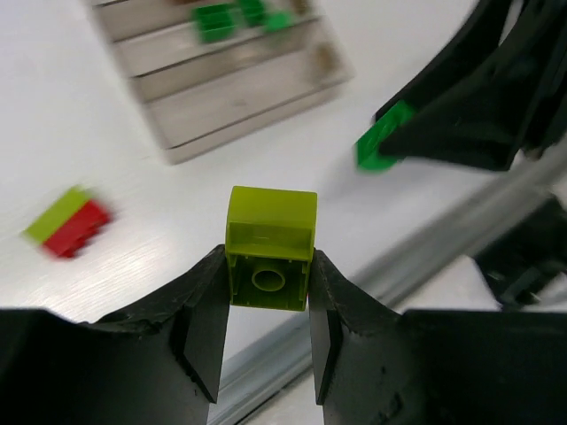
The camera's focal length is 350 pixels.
The yellow-green brick: how wide, in centimeters? Leave out the unit. Answer: 3.3
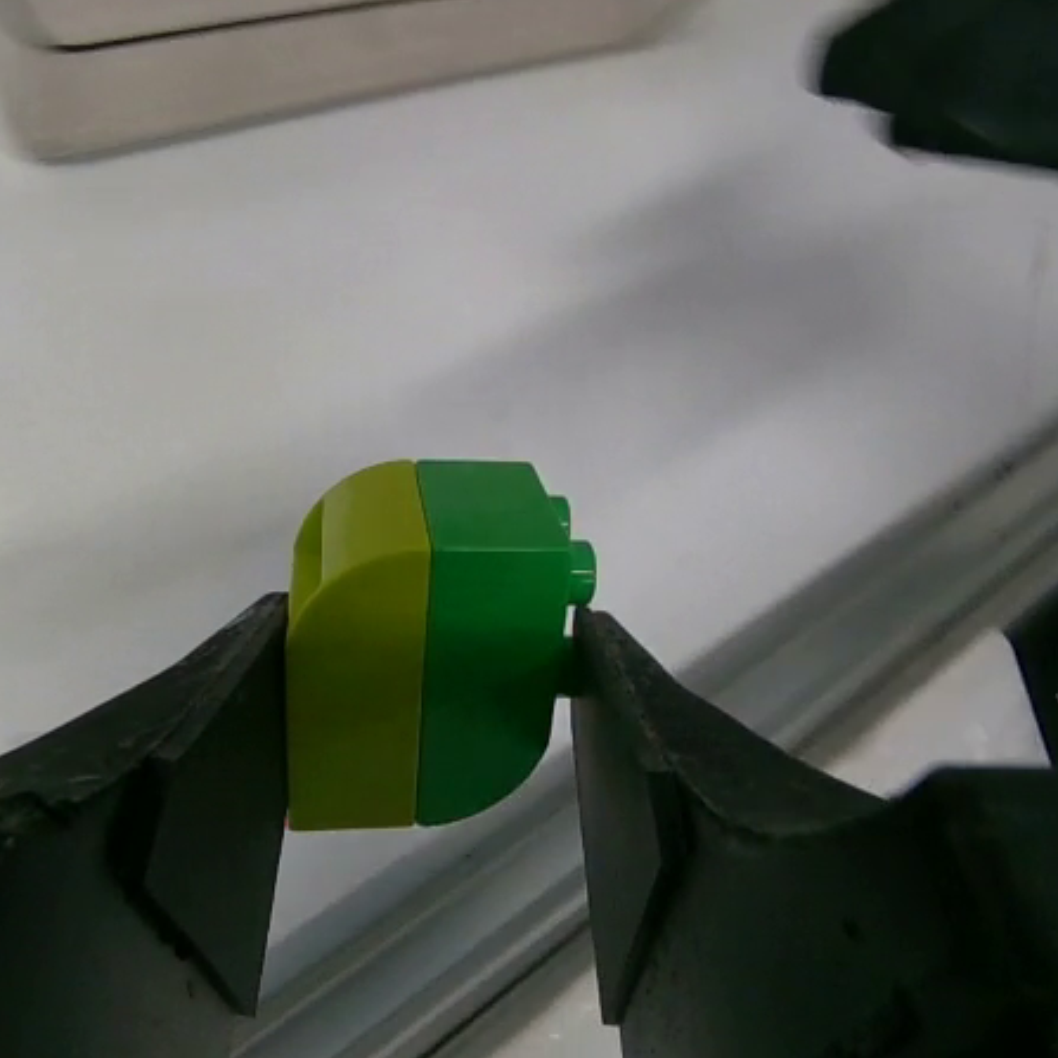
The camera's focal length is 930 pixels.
The two-colour brick: how wide, in centimeters? Leave out the unit. Answer: 3.9
